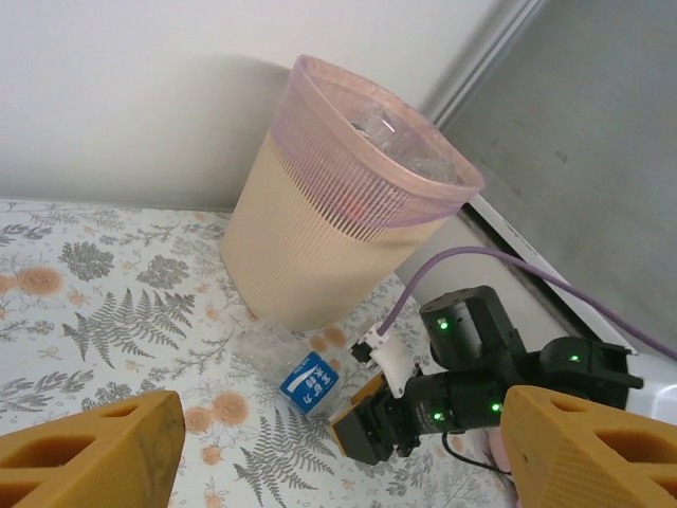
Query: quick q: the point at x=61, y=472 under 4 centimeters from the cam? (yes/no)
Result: no
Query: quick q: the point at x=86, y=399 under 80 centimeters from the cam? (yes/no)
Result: yes
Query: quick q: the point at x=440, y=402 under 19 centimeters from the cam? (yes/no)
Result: no
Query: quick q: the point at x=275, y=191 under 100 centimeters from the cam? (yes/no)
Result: yes
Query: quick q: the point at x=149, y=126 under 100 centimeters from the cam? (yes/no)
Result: yes
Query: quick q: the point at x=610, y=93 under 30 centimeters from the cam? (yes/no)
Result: no
